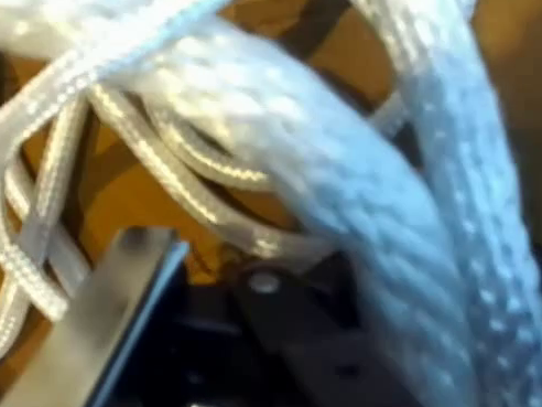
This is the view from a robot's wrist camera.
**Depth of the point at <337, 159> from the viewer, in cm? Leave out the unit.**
12.8

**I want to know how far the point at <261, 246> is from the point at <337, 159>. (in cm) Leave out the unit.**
4.0

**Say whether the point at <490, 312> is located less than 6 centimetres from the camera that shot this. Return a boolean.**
False

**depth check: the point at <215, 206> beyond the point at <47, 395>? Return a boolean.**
True

